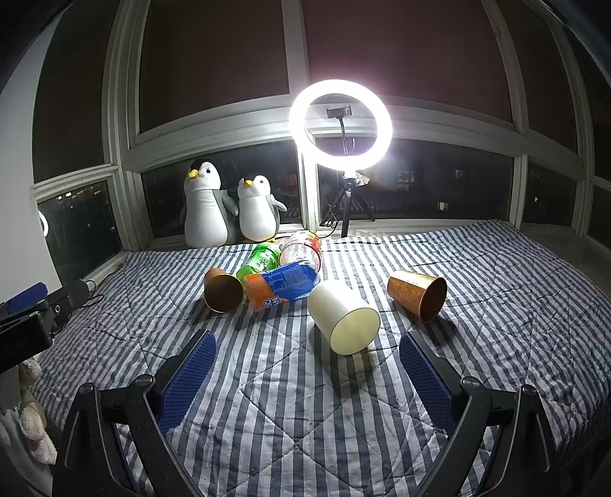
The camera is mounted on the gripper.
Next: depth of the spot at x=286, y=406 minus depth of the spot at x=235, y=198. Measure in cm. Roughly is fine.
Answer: -48
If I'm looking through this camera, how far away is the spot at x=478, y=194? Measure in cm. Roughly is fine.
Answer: 72
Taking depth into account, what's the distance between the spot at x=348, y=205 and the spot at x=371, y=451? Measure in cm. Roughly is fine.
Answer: 60
